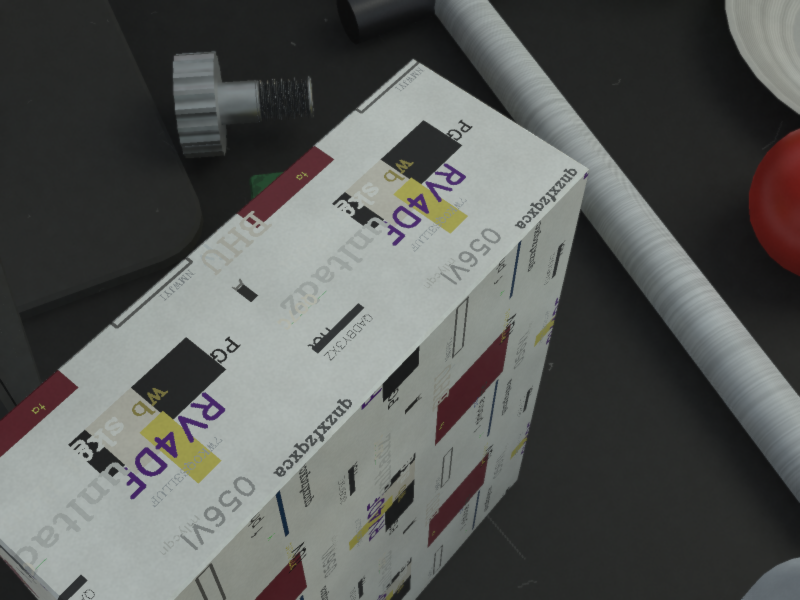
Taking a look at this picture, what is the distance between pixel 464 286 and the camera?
270mm

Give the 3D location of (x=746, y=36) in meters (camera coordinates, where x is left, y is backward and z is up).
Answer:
(-0.171, -0.564, 0.130)

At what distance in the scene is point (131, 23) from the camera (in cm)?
59.4

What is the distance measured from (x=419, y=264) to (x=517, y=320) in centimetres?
5.5

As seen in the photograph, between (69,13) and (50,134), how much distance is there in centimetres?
8.0

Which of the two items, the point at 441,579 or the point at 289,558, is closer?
the point at 289,558

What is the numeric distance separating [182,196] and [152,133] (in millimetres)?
41

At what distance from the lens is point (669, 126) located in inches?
21.98

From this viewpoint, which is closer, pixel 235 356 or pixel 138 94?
pixel 235 356

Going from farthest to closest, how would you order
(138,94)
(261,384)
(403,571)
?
(138,94), (403,571), (261,384)

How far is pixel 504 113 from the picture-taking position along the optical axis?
56.2cm

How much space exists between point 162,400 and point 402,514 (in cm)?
11.1

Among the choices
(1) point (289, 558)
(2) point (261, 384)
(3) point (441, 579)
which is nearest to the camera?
(2) point (261, 384)

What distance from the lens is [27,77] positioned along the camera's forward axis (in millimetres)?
560

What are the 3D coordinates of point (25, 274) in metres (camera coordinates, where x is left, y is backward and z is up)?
(0.164, -0.500, 0.011)

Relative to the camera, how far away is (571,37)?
1.934 feet

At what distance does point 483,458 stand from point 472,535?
0.239 feet

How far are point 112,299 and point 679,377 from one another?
249 millimetres

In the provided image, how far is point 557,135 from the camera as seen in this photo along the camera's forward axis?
525 millimetres

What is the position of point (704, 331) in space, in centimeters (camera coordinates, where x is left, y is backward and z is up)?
(-12.5, -47.0, -1.3)

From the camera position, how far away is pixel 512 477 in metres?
0.45

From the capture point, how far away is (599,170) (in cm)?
51.2

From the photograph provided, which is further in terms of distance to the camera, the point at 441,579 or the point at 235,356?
the point at 441,579
